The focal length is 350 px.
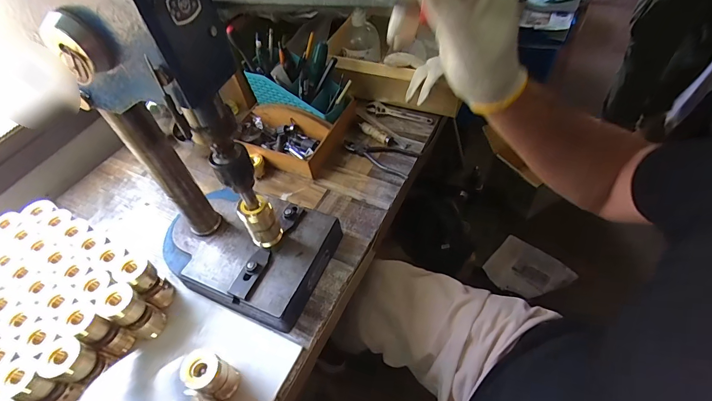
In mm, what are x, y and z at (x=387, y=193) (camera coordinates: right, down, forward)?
(57, -12, 630)

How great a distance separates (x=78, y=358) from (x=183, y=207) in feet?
0.690

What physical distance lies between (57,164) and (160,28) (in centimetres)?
63.2

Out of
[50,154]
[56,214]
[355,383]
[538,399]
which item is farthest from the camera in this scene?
[355,383]

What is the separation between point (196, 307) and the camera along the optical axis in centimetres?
51.5

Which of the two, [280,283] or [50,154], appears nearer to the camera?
[280,283]

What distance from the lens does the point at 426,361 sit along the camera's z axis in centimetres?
61.8

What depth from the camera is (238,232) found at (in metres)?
0.542

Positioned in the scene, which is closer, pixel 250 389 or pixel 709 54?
pixel 250 389

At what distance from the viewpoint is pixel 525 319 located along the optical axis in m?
0.574

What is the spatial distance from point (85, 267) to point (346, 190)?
39.9 cm

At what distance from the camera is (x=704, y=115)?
1.326 metres

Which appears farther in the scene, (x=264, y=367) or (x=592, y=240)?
(x=592, y=240)

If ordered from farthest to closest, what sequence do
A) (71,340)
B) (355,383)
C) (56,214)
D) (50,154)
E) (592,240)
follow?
(592,240) → (355,383) → (50,154) → (56,214) → (71,340)

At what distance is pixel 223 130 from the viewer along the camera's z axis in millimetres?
351

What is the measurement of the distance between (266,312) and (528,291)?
1.045 metres

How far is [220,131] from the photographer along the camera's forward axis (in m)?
0.349

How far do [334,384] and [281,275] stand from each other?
698mm

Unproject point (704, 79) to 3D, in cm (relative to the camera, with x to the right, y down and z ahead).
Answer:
(135.8, -46.8, 135.6)

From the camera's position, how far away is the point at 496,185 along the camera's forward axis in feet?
4.234

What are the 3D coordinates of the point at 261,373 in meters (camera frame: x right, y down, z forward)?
(-0.121, 0.224, 0.452)

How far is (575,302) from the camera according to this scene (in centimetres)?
116.3

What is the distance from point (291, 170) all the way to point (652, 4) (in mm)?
1261
